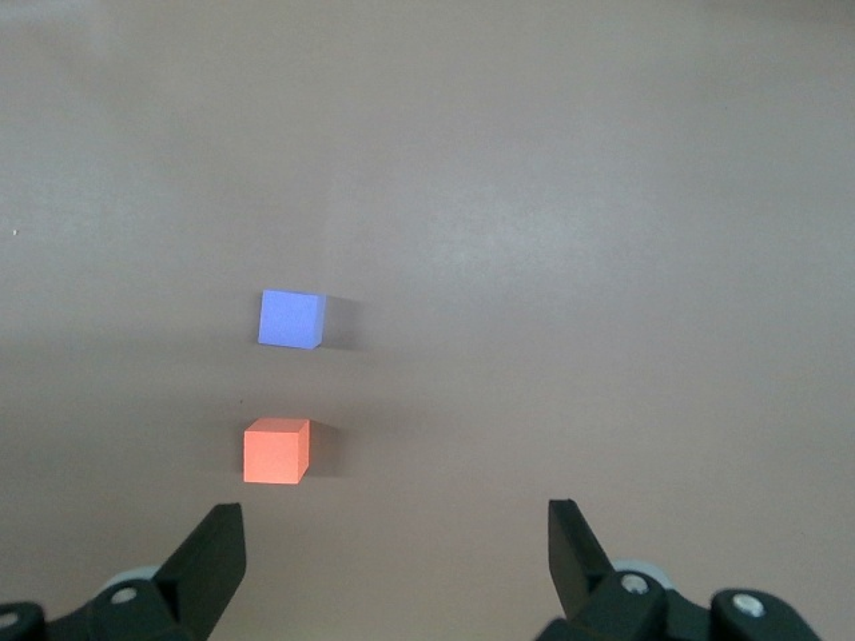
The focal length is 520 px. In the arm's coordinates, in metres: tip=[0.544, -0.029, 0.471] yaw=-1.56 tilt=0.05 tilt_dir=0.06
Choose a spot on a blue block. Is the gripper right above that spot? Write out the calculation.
Blue block: at (291, 314)
Where the gripper would land: (419, 344)
Error right in the picture ~ -0.138 m
Error up in the picture ~ 0.041 m
Picture right, in the arm's axes = (cos(yaw), sin(yaw)) = (cos(-1.56), sin(-1.56)) = (0.011, -1.000)
Picture up, in the arm's axes = (-sin(yaw), cos(yaw)) = (1.000, 0.011)
Move = error right * picture right + error up * picture up = -0.138 * (0.011, -1.000) + 0.041 * (1.000, 0.011) = (0.039, 0.138) m
Target = tip + move = (0.544, -0.029) + (0.039, 0.138) = (0.583, 0.109) m
Distance to move = sqrt(0.039**2 + 0.138**2) = 0.143 m
Lined up (within 0.02 m)? 0.143 >= 0.02, so no
